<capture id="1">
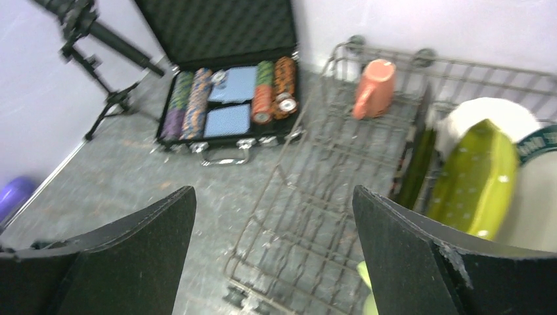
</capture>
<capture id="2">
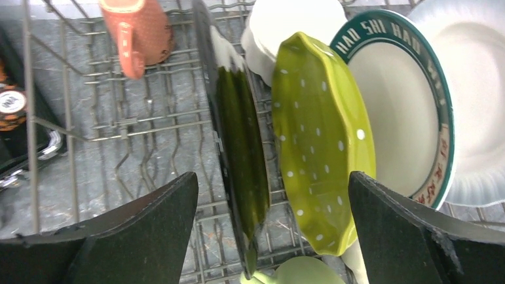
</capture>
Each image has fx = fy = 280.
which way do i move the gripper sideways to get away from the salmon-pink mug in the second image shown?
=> right
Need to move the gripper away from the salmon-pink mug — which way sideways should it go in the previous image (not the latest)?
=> left
